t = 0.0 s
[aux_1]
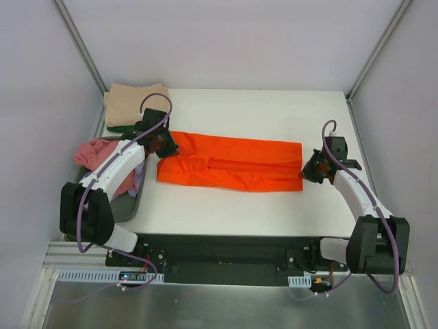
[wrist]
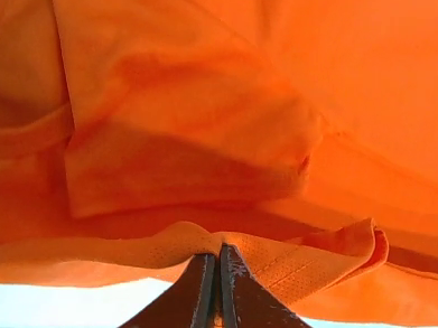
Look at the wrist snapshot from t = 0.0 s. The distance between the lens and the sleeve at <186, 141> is 25.3 cm.
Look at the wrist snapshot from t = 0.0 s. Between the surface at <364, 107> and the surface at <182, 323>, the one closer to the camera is the surface at <182, 323>.
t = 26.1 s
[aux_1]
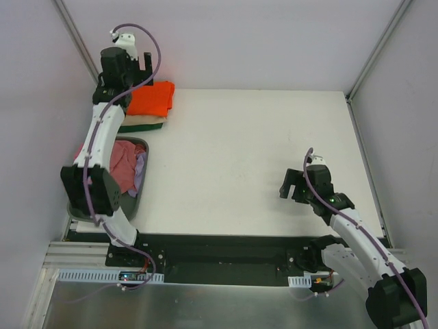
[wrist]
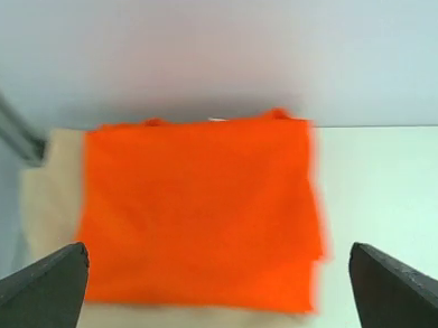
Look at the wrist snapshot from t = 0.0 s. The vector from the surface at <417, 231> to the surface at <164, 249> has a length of 28.1 cm.
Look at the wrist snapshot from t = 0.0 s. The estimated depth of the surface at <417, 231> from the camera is 35.6 cm.
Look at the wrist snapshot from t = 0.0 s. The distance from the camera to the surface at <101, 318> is 27.8 cm.
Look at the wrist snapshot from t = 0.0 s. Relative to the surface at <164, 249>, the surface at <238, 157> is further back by 12.2 cm.
